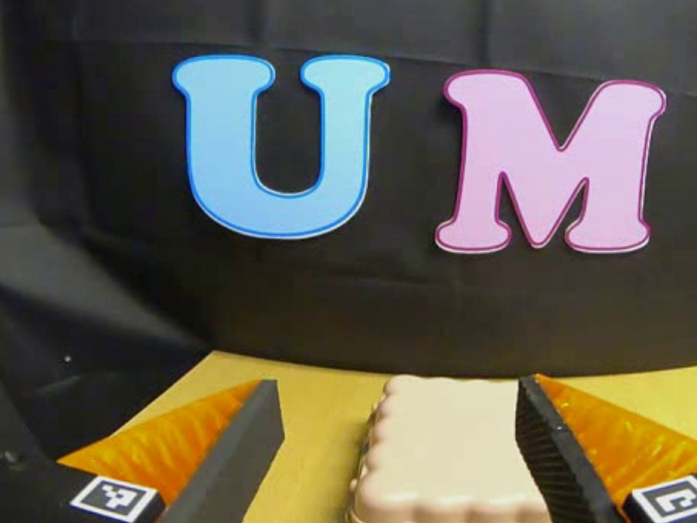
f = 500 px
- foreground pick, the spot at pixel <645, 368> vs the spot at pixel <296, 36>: the spot at pixel <296, 36>
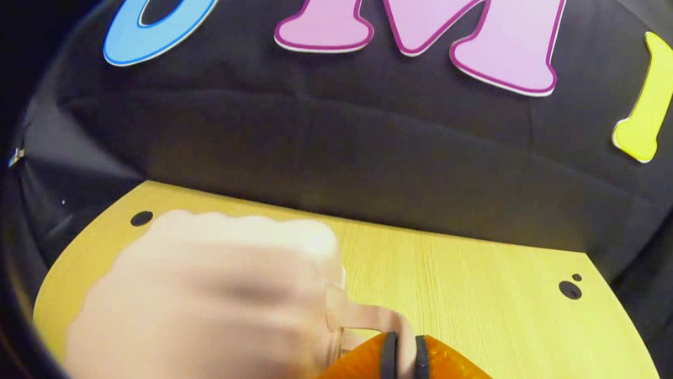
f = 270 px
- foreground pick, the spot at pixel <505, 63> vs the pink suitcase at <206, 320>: the pink suitcase at <206, 320>
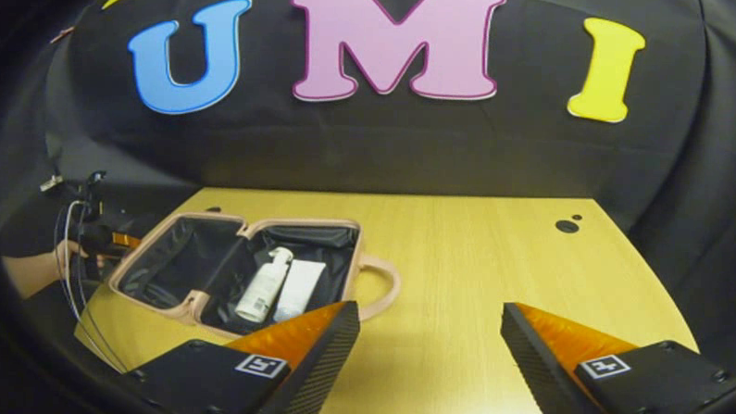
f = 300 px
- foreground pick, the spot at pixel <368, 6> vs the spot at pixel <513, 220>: the spot at pixel <368, 6>
